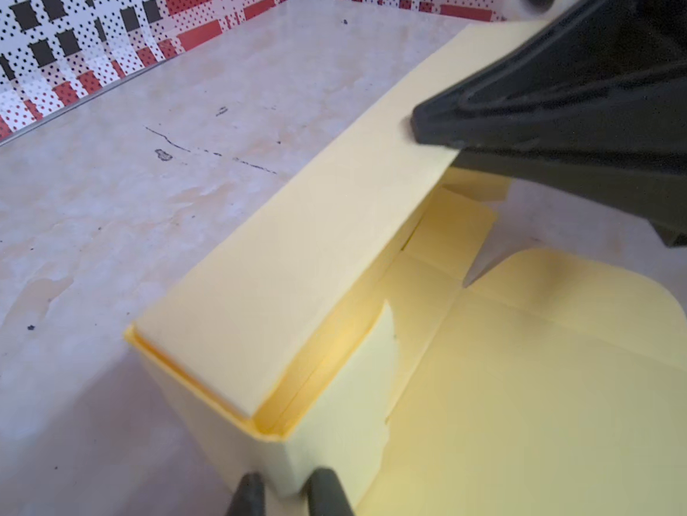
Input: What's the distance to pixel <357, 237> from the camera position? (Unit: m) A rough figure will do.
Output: 0.10
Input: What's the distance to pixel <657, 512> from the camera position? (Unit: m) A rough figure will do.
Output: 0.15
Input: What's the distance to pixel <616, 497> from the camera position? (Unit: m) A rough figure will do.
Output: 0.15
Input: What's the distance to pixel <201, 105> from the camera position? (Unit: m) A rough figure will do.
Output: 0.37
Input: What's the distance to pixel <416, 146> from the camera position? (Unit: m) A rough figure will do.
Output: 0.13
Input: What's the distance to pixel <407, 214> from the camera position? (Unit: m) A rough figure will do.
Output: 0.11
